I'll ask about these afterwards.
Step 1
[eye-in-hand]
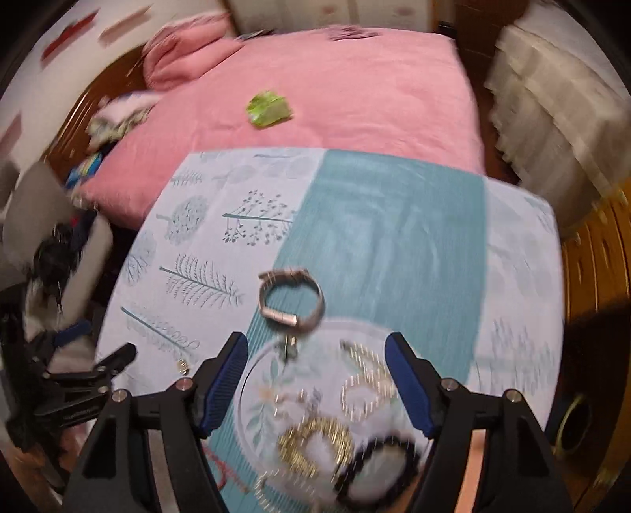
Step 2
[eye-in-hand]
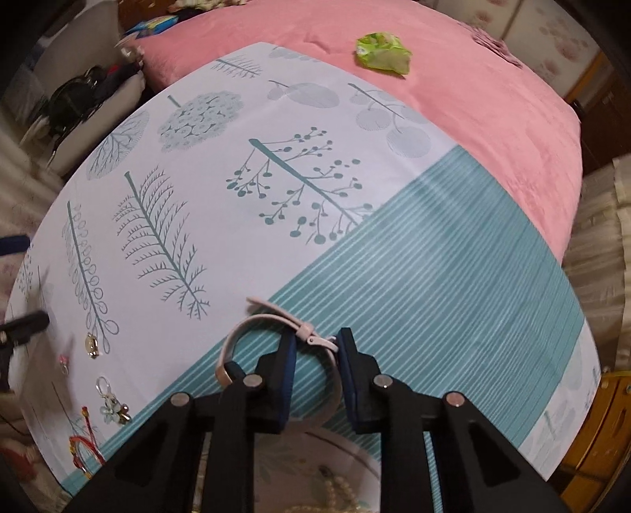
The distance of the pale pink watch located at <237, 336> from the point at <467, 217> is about 17 cm.
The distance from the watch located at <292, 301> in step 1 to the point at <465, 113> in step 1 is 70 cm.
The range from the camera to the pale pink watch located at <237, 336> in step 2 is 13 cm.
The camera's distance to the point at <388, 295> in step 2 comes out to 13 cm.
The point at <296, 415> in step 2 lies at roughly 12 cm from the camera.
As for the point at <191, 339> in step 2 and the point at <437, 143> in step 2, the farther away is the point at <437, 143> in step 2.
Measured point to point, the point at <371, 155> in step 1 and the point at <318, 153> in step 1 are 8 cm apart.
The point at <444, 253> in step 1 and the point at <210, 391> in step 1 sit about 25 cm from each other.
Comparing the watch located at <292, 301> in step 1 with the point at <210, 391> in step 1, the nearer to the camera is the point at <210, 391> in step 1.
